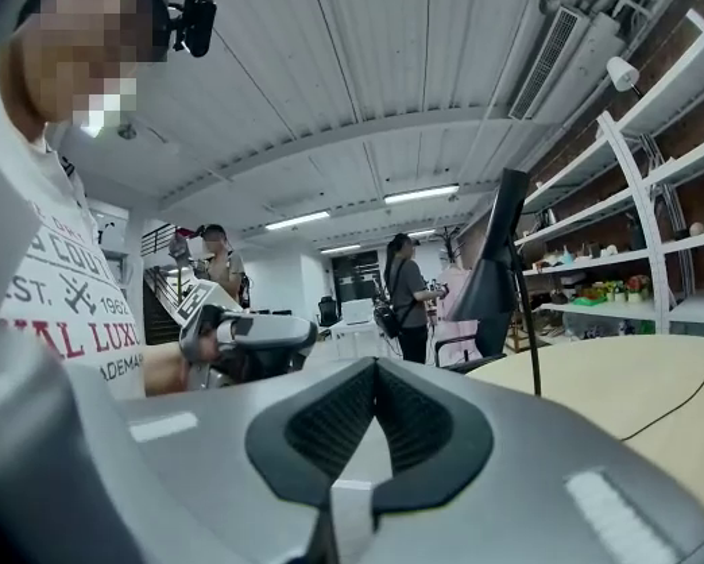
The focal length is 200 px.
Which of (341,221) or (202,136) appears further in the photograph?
(341,221)

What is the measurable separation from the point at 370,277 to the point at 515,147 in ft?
12.957

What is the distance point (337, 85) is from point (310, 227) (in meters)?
3.391

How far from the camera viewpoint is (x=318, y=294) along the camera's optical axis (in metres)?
5.377

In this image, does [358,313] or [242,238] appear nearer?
[358,313]

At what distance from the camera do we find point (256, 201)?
10.713 ft

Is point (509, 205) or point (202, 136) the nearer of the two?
point (509, 205)

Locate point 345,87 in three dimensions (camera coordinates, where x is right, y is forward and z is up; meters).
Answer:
(-0.105, 1.339, 1.707)

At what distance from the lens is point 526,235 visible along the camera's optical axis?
201.1 centimetres

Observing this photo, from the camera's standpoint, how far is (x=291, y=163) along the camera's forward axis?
7.846 feet

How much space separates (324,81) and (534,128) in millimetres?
2726

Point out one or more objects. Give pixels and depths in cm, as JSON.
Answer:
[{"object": "lamp", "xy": [509, 271], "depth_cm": 27.7}]

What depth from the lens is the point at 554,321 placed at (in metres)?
1.842

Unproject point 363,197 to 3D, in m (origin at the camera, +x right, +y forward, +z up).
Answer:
(0.197, 3.625, 1.589)

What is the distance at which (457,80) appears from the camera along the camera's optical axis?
117.7cm

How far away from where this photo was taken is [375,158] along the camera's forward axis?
2.474 meters

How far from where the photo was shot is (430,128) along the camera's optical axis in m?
1.663

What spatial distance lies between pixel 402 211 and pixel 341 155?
2.258 meters
